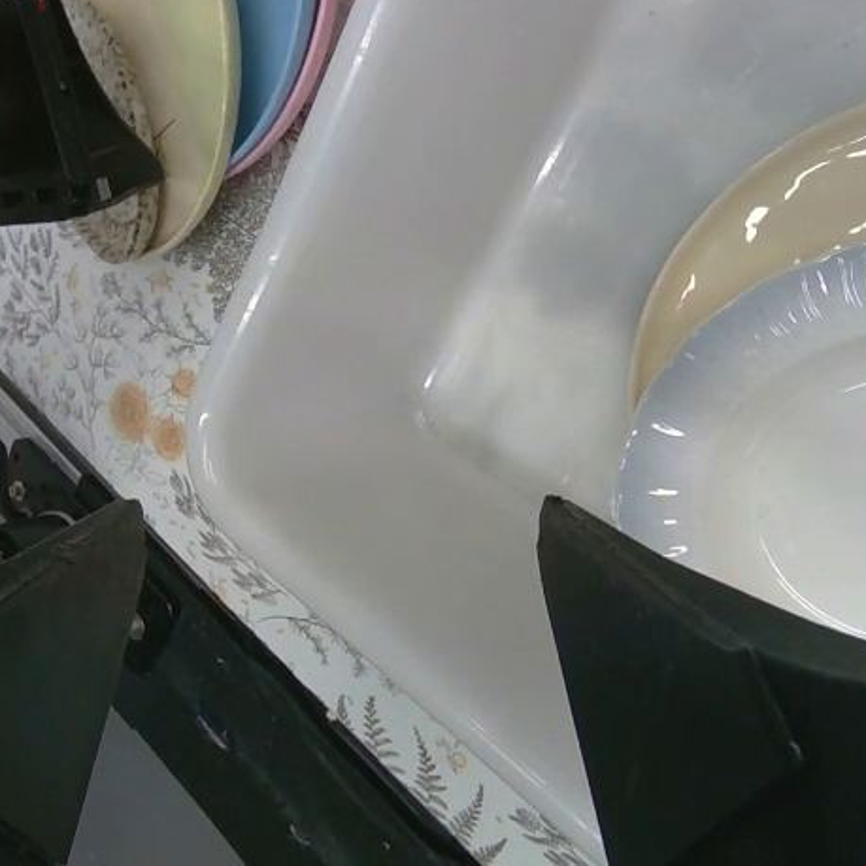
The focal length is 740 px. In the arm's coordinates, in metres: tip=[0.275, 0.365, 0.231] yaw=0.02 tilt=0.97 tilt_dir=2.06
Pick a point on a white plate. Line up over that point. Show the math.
White plate: at (785, 470)
Going straight down, the gripper lands at: (614, 448)
Offset right in the picture ≈ 0.066 m
Offset up in the picture ≈ -0.005 m
Picture right, in the arm's axes = (cos(yaw), sin(yaw)) = (cos(0.02), sin(0.02)) = (1.000, 0.020)
Picture up, in the arm's axes = (-sin(yaw), cos(yaw)) = (-0.020, 1.000)
Move = offset right × picture right + offset up × picture up = 0.066 × (1.000, 0.020) + (-0.005) × (-0.020, 1.000) = (0.066, -0.004) m
Target = tip + move = (0.275, 0.365) + (0.066, -0.004) = (0.341, 0.361) m
Distance to move = √(0.066² + (-0.004)²) = 0.066 m
Already lined up (within 0.02 m)? 0.066 ≥ 0.02, so no
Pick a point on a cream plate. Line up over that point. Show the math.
Cream plate: at (865, 176)
Going straight down, the gripper lands at: (614, 448)
Offset right in the picture ≈ 0.088 m
Offset up in the picture ≈ 0.099 m
Picture right, in the arm's axes = (cos(yaw), sin(yaw)) = (cos(0.02), sin(0.02)) = (1.000, 0.020)
Picture up, in the arm's axes = (-sin(yaw), cos(yaw)) = (-0.020, 1.000)
Move = offset right × picture right + offset up × picture up = 0.088 × (1.000, 0.020) + 0.099 × (-0.020, 1.000) = (0.086, 0.101) m
Target = tip + move = (0.275, 0.365) + (0.086, 0.101) = (0.361, 0.466) m
Distance to move = √(0.086² + 0.101²) = 0.133 m
Already lined up (within 0.02 m)? 0.133 ≥ 0.02, so no
